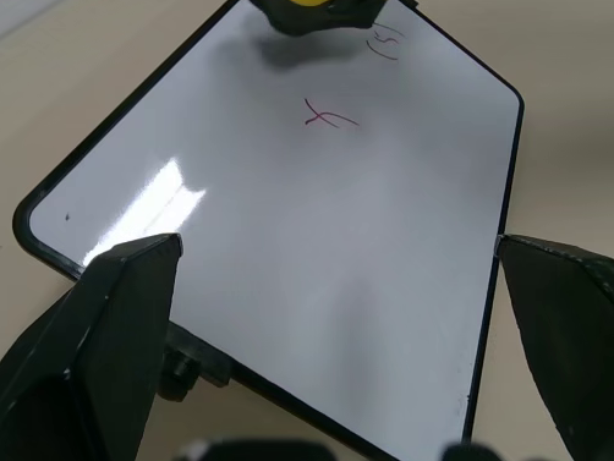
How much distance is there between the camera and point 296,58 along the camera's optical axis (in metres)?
0.272

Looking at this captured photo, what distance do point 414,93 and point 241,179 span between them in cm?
15.2

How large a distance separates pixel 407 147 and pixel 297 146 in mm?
78

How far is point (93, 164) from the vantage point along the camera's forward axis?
19.1cm

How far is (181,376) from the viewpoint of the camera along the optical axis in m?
0.170

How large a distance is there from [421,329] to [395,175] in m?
0.087

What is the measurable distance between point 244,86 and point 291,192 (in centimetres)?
6.3

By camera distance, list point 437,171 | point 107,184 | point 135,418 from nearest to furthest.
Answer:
point 135,418, point 107,184, point 437,171

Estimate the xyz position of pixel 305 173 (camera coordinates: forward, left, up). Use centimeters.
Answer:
(24.3, 0.1, 2.9)

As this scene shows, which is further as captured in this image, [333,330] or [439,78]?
[439,78]

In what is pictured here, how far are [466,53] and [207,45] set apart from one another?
0.219 meters

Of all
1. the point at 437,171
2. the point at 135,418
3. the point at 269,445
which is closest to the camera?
the point at 269,445

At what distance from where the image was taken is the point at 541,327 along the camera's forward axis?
3.45 inches

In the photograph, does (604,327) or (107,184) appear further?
(107,184)

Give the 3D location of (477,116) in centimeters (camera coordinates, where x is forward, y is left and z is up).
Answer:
(33.9, -12.1, 8.1)

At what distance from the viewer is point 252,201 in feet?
0.726

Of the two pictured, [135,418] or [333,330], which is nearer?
[135,418]

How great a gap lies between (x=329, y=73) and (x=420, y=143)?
0.230ft

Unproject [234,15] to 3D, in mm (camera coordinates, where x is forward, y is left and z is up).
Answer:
(260, 40, 119)

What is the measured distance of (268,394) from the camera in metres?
0.189

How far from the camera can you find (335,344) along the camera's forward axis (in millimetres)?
214

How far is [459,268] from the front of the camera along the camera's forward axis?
0.876 ft

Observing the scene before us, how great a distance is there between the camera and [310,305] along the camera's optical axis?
8.47 inches
